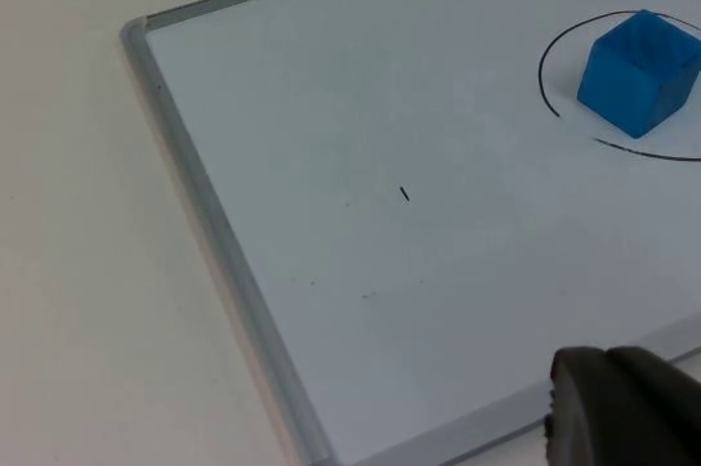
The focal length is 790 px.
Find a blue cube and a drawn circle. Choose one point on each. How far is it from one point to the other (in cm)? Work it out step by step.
Blue cube: at (644, 63), depth ~ 48.0 cm
Drawn circle: at (590, 28), depth ~ 58.0 cm
Offset in the image plane ~ 4.1 cm
Depth offset = 58.0 - 48.0 = 10.0 cm
Straight-line distance = sqrt(offset in the image plane**2 + depth offset**2) = sqrt(4.1**2 + 10.0**2) = 10.8 cm
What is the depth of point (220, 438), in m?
0.40
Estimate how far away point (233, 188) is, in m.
0.50
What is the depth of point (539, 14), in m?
0.59
